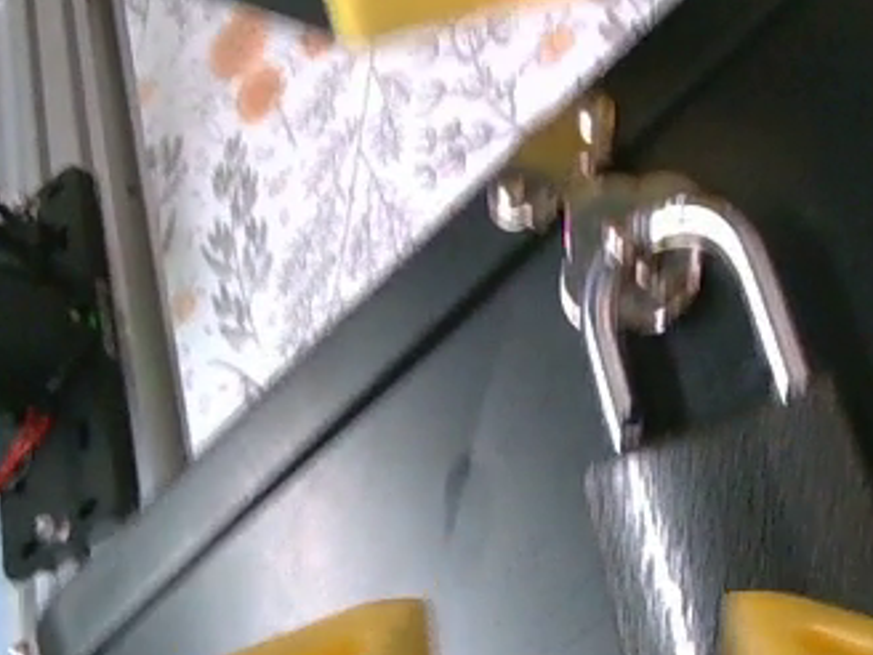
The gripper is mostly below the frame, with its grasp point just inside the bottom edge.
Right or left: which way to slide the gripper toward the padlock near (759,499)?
Going by the photo, right.
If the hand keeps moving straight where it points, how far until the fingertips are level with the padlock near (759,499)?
That'd be 2.2 cm.
